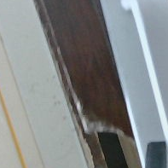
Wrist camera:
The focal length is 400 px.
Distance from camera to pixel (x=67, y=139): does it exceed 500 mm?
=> no
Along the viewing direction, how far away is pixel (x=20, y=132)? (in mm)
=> approximately 292 mm
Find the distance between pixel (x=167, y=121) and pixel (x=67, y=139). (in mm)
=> approximately 152 mm
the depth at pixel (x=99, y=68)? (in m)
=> approximately 0.283 m
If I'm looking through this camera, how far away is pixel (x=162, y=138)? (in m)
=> approximately 0.166 m
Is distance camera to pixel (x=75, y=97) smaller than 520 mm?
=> yes
